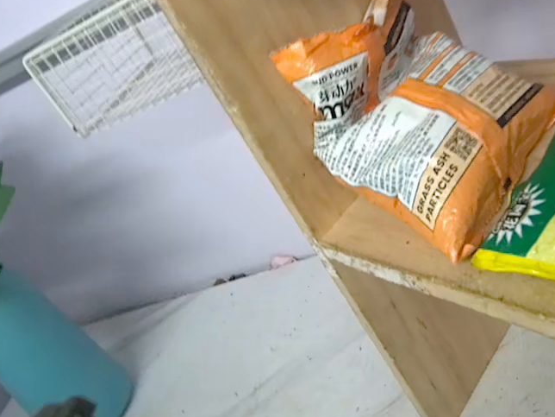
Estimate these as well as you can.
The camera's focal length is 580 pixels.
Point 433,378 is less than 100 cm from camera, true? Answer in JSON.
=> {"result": true}
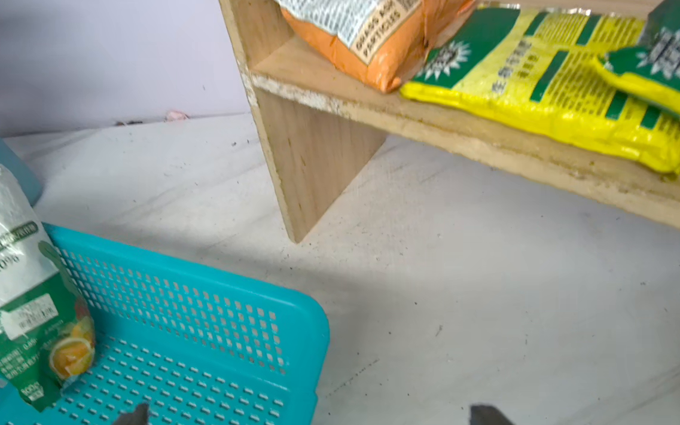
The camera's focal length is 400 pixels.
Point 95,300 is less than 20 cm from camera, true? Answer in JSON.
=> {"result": false}
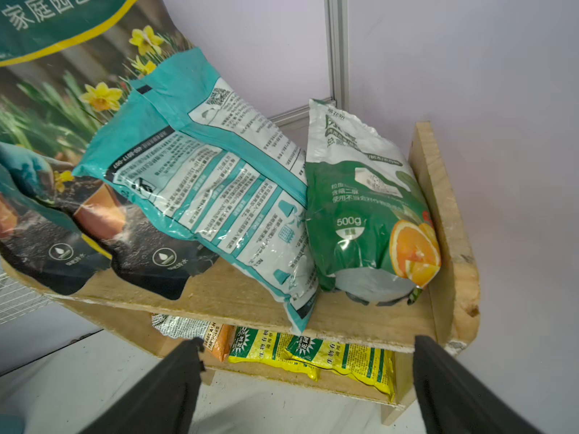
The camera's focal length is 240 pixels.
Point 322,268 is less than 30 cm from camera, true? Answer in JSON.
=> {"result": true}
